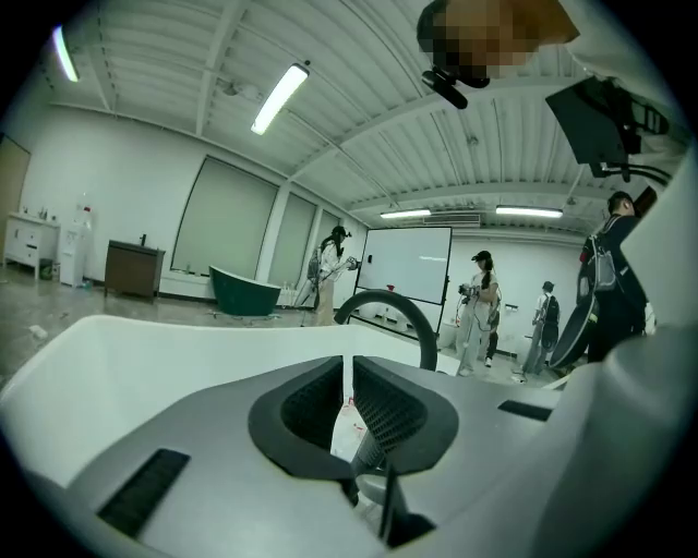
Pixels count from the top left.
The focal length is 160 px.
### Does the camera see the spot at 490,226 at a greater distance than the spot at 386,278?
yep

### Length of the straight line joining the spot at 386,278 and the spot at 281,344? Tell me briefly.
It's about 2.05 m.

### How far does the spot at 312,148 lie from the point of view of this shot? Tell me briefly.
Roughly 2.80 m.

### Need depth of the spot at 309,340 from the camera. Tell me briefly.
Roughly 1.10 m.

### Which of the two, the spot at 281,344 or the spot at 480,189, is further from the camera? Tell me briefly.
I think the spot at 480,189.

